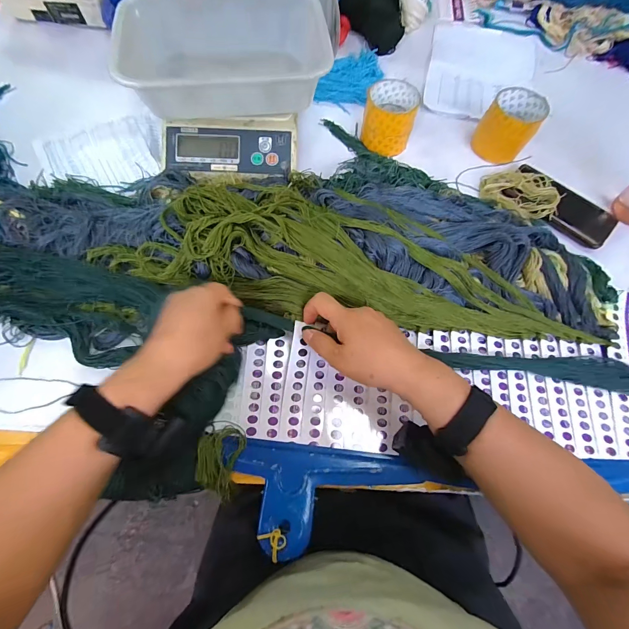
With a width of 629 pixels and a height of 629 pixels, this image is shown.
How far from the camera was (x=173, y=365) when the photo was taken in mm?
297

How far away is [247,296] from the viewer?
0.390 meters

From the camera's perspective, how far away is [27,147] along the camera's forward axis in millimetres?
530

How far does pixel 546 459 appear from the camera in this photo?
10.22 inches

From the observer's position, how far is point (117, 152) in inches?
20.40

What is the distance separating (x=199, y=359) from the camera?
314 mm

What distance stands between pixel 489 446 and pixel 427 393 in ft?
0.206

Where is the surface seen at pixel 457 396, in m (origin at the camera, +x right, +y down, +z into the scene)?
(0.125, 0.072, 0.290)

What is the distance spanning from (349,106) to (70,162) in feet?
1.559

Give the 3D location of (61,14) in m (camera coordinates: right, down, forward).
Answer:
(-0.492, -0.583, 0.635)

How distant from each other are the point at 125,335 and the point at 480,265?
46.0 centimetres

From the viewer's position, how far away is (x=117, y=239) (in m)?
0.419

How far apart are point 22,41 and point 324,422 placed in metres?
0.905

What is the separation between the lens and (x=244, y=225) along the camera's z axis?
15.80 inches

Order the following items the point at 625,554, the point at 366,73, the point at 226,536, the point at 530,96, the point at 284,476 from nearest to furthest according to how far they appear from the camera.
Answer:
1. the point at 625,554
2. the point at 284,476
3. the point at 226,536
4. the point at 530,96
5. the point at 366,73

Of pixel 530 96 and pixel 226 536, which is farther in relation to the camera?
pixel 530 96

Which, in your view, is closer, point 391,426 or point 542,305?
point 391,426

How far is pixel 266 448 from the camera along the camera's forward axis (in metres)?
0.368

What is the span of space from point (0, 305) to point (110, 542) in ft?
2.384

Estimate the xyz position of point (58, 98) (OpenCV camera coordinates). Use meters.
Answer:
(-0.471, -0.398, 0.603)

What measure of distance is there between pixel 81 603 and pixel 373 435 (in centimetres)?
90.7

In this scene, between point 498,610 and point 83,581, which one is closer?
point 498,610

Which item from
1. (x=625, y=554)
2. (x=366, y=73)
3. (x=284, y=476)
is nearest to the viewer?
(x=625, y=554)
